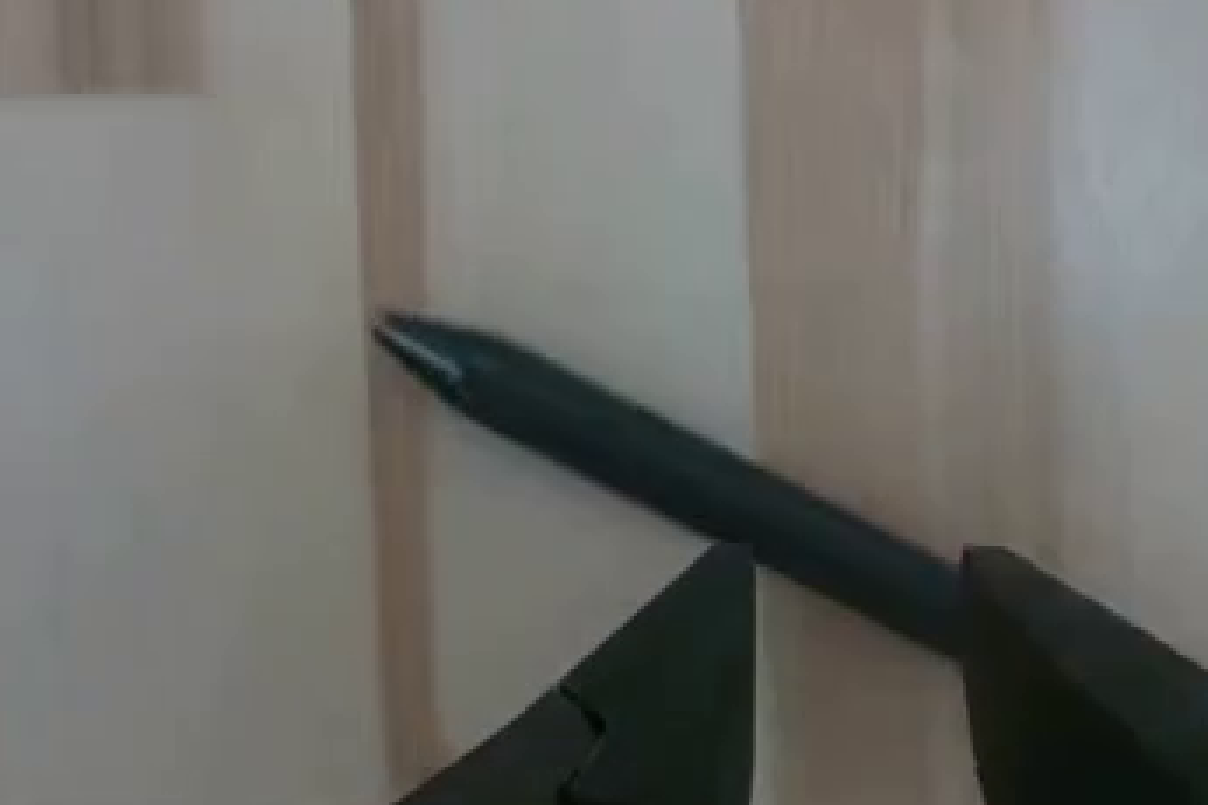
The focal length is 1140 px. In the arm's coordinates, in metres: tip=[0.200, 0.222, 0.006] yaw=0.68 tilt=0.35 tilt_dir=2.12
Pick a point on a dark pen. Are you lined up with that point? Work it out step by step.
Dark pen: at (677, 470)
Going straight down, the gripper lands at: (837, 559)
Error right in the image ≈ -0.018 m
Error up in the image ≈ 0.009 m
Image right, in the arm's axes = (cos(yaw), sin(yaw)) = (cos(0.68), sin(0.68)) = (0.778, 0.629)
Image up, in the arm's axes = (-sin(yaw), cos(yaw)) = (-0.629, 0.778)
Move = error right · image right + error up · image up = -0.018 · (0.778, 0.629) + 0.009 · (-0.629, 0.778) = (-0.020, -0.004) m
Target = tip + move = (0.200, 0.222) + (-0.020, -0.004) = (0.180, 0.218) m
Distance to move = √((-0.020)² + (-0.004)²) = 0.02040 m
Lined up (within 0.02 m)? 0.02040 ≥ 0.02, so no
